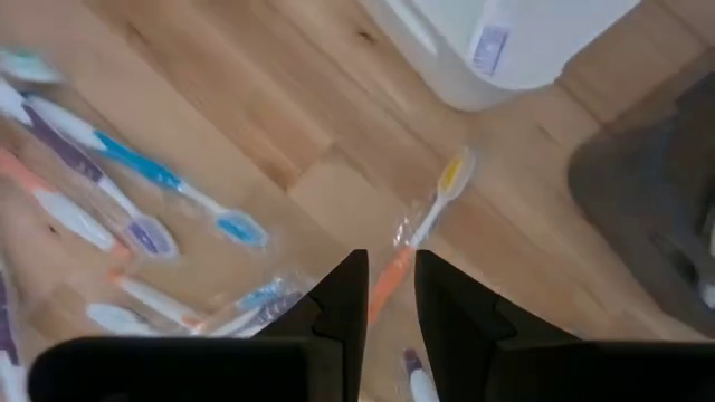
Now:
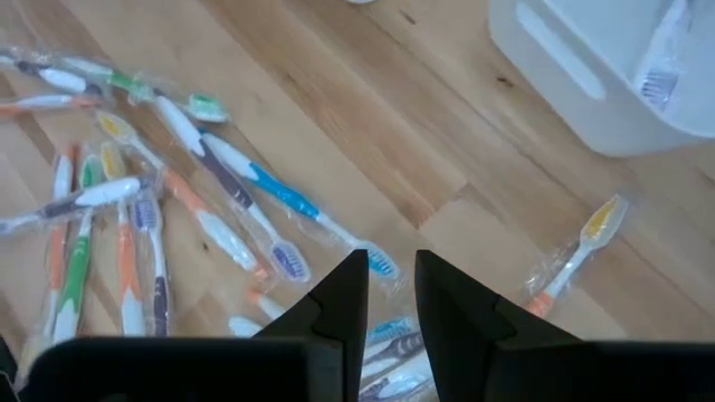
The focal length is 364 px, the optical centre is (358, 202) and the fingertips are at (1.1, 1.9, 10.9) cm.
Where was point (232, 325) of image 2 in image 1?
[93, 314]
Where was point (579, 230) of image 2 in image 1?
[436, 183]
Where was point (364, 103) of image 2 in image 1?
[224, 61]
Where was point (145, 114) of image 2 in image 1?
out of view
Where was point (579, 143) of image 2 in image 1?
[435, 97]
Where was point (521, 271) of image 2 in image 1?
[387, 226]
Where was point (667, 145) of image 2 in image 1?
[501, 100]
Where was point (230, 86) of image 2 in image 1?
[61, 39]
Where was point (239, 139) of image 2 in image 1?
[79, 103]
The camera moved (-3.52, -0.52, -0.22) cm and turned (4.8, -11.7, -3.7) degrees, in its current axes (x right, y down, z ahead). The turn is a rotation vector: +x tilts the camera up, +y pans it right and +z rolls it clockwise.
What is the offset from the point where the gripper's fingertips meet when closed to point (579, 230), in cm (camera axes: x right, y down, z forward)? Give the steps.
In image 1: (436, 183)
Lens distortion: small
Corrected for the turn = (436, 183) rotated by (-4.8, 11.7, 3.7) degrees = (519, 221)
Shift in x = 519 - 579 = -60 px
Pixels from centre = 519 - 358 = 161 px
Depth = (focal length * move right - pixels from centre * move ahead) / shift = (364 * (-3.52) - 161 * (-0.22)) / (-60) = (-1281.28 - (-35.42)) / (-60) = -1245.86 / (-60) = 20.8 cm
Right of the camera = (x - centre x) * depth / focal length = (579 - 358) * 20.8 / 364 = 12.6 cm
Down from the camera = (y - centre y) * depth / focal length = (230 - 202) * 20.8 / 364 = 1.6 cm
Offset = (right, down, depth) - fingertips = (12.6, 1.6, 20.8) - (1.1, 1.9, 10.9) = (11.5, -0.3, 9.9) cm
Would the fingertips close on that exact spot? no
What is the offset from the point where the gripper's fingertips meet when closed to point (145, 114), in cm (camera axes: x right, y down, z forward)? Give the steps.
In image 1: out of view, so can't triangulate
Depth ≈ 28.8 cm
Right of the camera ≈ -17.0 cm
Down from the camera ≈ -7.1 cm
Offset = (right, down, depth) - fingertips = (-17.0, -7.1, 28.8) - (1.1, 1.9, 10.9) = (-18.1, -9.0, 17.9) cm
Would the fingertips close on that exact spot? no
